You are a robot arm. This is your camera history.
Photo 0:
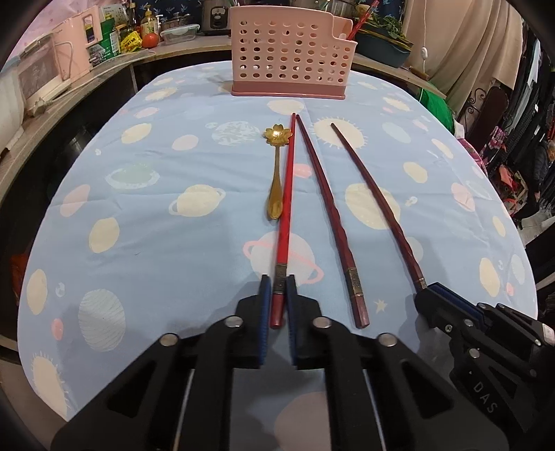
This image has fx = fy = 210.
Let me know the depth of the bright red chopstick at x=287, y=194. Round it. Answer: roughly 0.17 m
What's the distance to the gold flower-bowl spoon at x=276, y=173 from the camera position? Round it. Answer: roughly 0.18 m
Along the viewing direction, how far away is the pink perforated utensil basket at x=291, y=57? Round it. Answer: roughly 0.23 m
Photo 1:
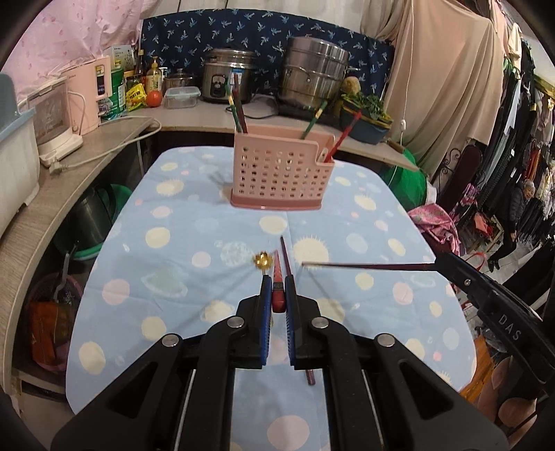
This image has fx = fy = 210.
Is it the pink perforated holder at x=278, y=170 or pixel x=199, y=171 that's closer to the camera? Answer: the pink perforated holder at x=278, y=170
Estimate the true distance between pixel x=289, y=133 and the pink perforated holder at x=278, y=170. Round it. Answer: roughly 0.08 m
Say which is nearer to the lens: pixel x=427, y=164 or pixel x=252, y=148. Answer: pixel x=252, y=148
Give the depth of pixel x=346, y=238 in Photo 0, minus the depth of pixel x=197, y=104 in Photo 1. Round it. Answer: -0.63 m
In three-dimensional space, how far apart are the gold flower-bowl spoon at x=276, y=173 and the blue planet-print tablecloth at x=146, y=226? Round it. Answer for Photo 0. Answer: roughly 0.12 m
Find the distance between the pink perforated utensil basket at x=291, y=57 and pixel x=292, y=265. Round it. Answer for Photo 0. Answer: roughly 0.28 m
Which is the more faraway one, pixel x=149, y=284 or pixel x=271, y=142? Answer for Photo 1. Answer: pixel x=271, y=142
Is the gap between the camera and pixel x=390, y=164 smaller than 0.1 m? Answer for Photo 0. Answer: no
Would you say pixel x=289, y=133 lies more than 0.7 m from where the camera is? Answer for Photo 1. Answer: no
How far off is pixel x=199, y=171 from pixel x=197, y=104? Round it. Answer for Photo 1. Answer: roughly 0.53 m
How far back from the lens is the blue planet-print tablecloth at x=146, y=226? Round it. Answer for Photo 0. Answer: roughly 0.14 m
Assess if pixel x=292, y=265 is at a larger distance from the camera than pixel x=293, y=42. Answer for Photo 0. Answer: no
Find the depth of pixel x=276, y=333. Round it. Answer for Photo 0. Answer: roughly 0.11 m
